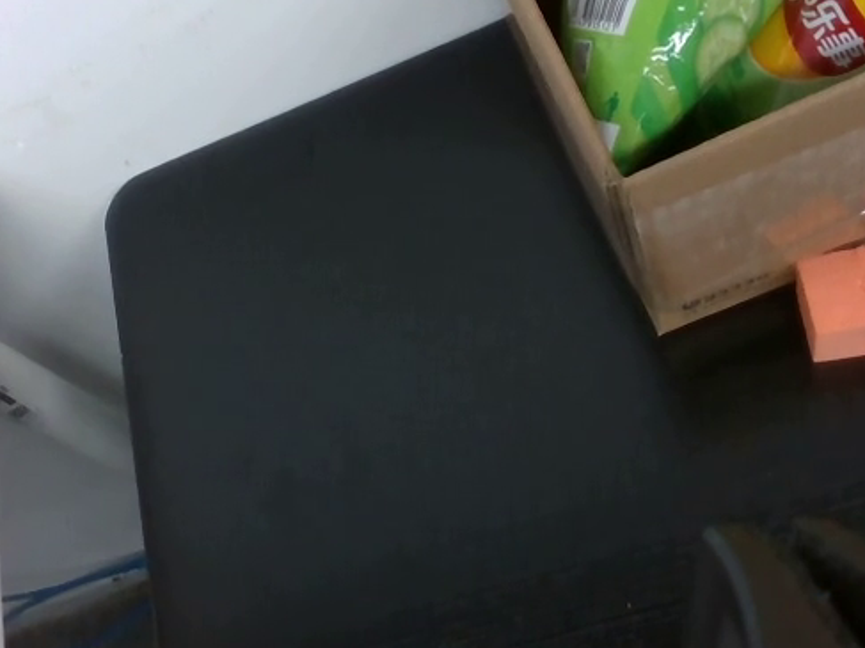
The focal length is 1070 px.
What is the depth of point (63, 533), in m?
1.184
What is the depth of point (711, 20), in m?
0.433
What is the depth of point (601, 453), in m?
0.501
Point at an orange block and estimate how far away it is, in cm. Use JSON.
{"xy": [846, 288], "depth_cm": 46.0}
